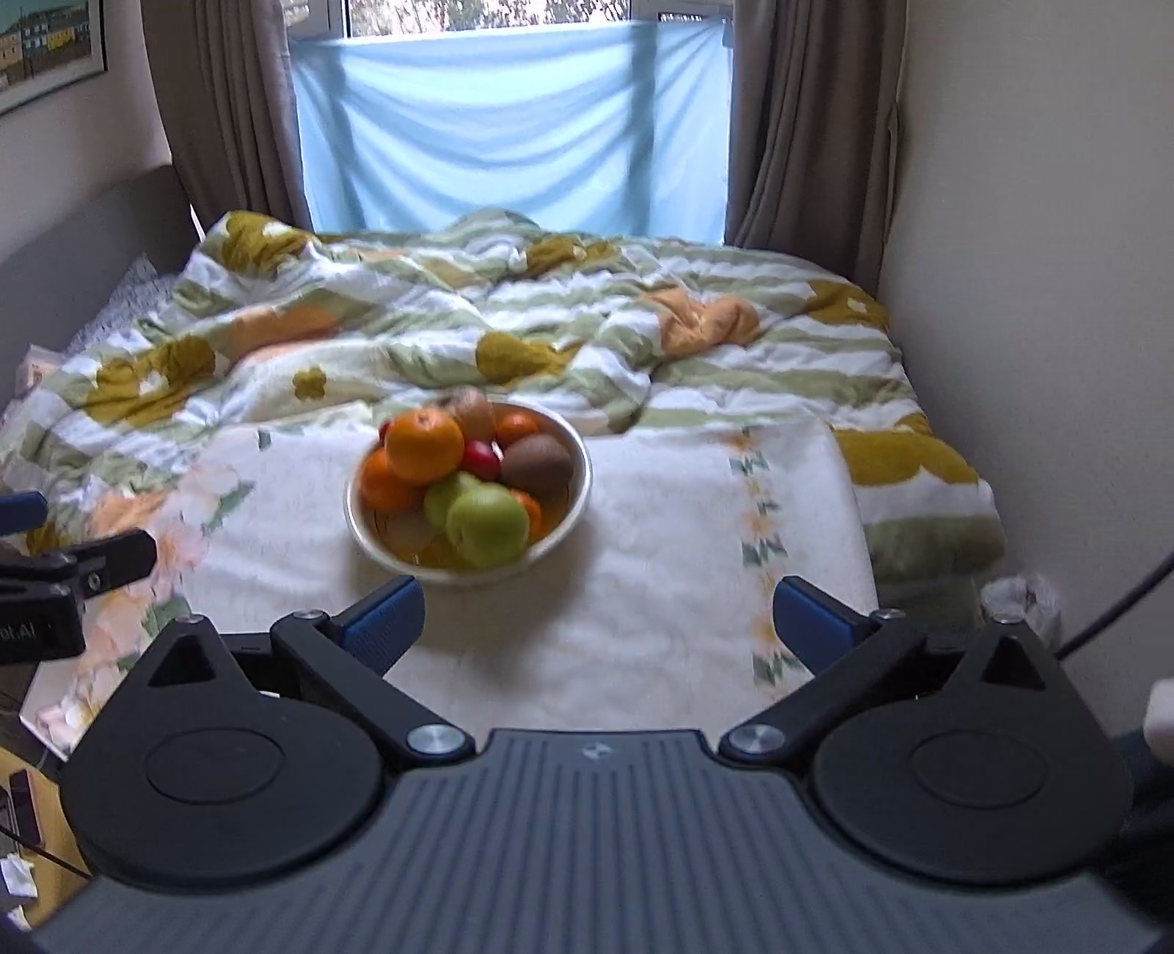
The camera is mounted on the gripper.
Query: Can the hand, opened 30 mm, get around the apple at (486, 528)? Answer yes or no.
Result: No
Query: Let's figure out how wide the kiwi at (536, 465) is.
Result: 56 mm
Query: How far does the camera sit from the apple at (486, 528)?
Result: 341 mm
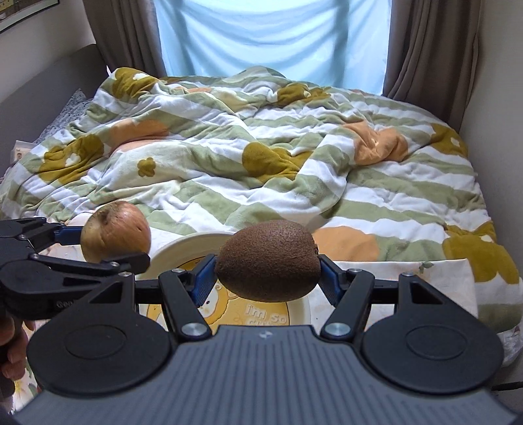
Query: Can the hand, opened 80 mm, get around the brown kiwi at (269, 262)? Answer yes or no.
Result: Yes
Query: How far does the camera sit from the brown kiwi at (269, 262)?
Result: 113 mm
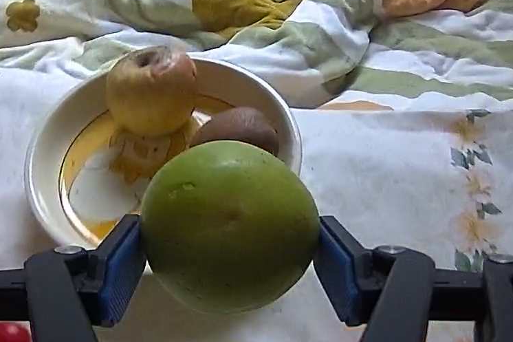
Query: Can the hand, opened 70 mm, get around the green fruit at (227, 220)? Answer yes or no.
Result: Yes
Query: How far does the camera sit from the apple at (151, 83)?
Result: 363 mm
